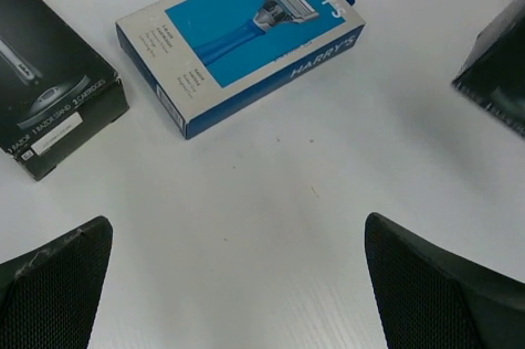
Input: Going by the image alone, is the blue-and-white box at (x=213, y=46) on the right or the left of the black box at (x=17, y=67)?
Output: right
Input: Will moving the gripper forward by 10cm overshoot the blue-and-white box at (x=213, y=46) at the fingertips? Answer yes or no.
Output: no
